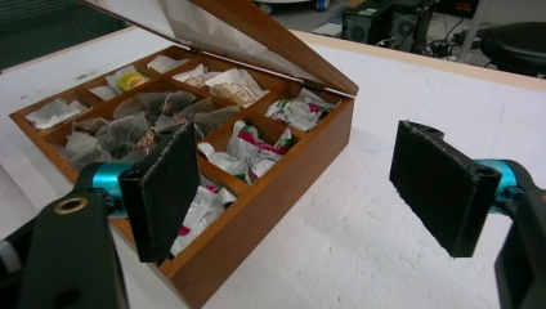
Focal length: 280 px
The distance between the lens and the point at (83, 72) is 45.2 cm.
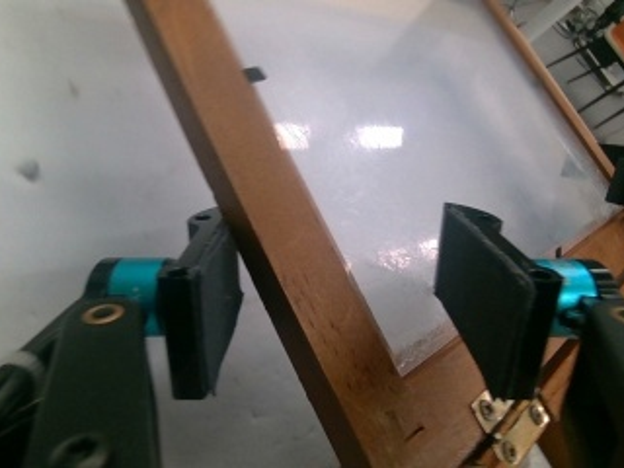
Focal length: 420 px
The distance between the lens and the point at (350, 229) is 17.0 cm.
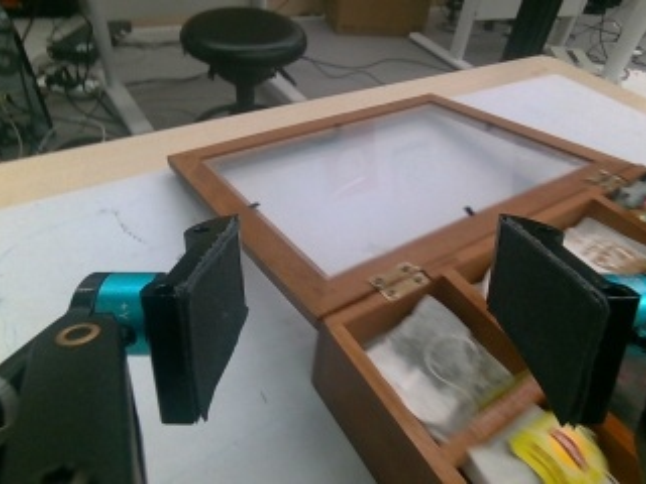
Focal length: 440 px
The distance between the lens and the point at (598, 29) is 265.3 cm.
